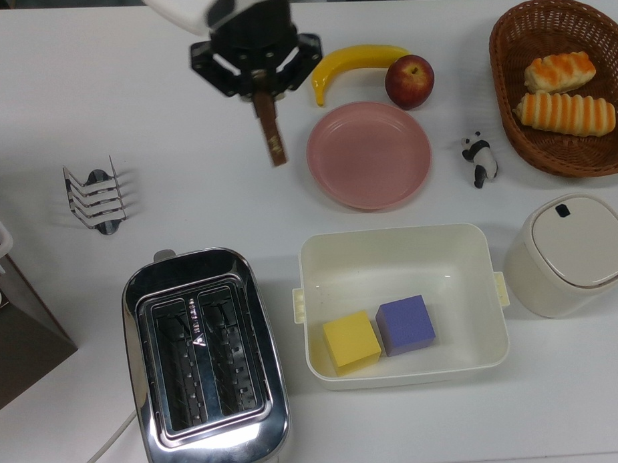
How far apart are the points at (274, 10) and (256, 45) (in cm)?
3.8
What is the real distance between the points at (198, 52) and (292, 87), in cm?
10.0
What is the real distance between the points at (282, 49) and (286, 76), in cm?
4.7
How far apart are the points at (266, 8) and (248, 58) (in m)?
0.083
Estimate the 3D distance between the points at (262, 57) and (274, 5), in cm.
8.0
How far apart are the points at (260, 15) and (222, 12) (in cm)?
4.9
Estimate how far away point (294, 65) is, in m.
0.615
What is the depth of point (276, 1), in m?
0.501
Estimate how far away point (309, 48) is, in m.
0.581
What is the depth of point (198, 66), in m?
0.573
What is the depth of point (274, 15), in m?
0.510
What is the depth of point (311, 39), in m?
0.581
